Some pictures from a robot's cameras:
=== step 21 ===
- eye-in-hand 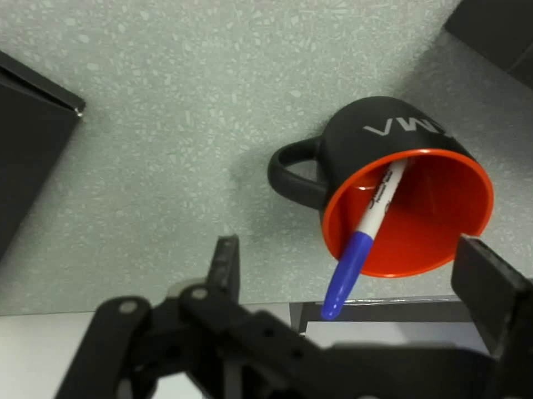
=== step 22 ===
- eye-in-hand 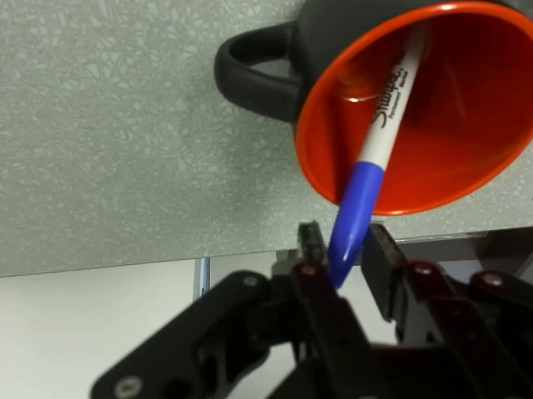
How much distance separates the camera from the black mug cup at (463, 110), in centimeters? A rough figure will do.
17 cm.
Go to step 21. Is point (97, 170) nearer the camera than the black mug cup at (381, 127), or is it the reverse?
The black mug cup at (381, 127).
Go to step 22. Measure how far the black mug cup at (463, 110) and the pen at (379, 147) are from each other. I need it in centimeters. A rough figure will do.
5 cm.
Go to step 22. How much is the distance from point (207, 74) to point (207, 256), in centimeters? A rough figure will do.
16 cm.
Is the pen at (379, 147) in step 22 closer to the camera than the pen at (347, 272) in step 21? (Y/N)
Y.
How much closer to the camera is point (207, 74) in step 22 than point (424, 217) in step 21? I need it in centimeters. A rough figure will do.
4 cm.
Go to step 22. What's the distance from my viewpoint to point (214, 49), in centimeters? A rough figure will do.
21 cm.
